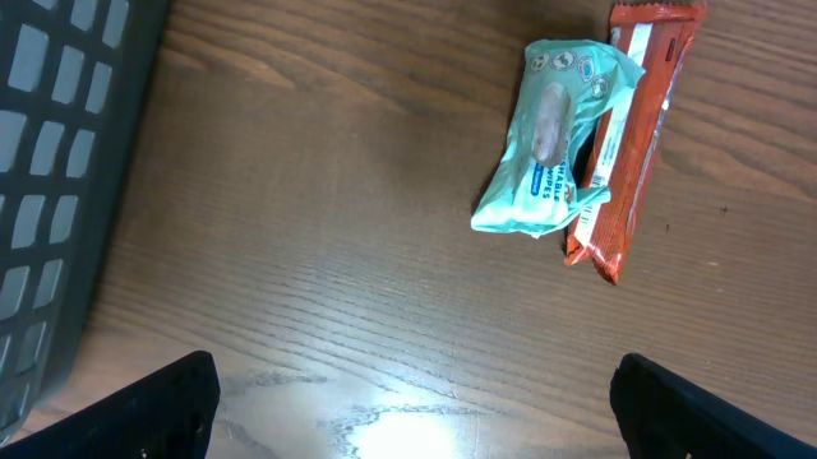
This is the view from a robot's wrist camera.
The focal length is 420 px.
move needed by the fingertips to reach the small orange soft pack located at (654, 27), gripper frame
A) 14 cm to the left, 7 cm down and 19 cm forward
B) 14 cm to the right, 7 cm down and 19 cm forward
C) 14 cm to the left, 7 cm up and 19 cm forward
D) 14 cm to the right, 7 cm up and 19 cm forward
D
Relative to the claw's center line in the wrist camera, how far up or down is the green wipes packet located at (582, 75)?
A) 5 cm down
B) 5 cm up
B
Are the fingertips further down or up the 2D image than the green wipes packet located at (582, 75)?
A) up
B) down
B
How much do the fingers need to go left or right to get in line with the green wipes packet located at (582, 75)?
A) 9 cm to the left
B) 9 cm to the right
B
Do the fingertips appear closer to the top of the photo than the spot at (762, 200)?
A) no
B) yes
A
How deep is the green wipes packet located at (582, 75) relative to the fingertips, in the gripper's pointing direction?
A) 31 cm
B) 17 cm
B
